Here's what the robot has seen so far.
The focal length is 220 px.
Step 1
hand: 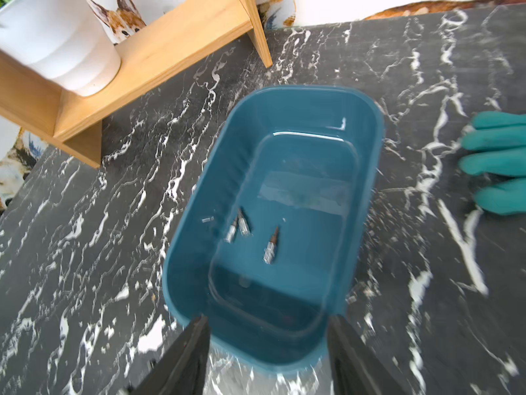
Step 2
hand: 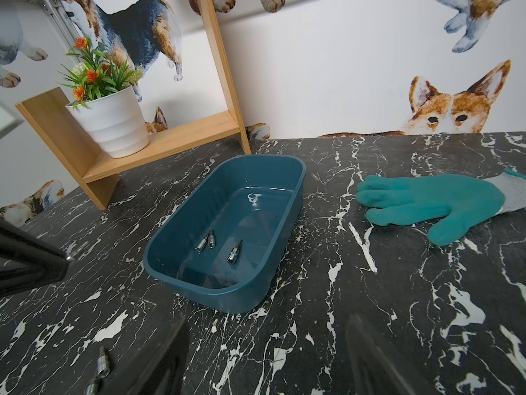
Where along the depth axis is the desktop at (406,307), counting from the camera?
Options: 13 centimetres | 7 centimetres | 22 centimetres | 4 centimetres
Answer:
22 centimetres
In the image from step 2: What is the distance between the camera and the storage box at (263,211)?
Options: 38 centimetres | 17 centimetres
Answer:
38 centimetres
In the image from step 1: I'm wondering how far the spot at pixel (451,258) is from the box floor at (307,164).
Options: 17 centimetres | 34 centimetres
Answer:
17 centimetres
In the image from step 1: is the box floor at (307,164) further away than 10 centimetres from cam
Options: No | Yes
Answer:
Yes
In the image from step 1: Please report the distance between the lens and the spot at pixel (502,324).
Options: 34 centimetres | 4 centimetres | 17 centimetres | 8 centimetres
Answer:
17 centimetres
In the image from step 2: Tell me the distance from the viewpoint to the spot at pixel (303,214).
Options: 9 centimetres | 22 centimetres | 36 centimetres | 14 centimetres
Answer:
36 centimetres
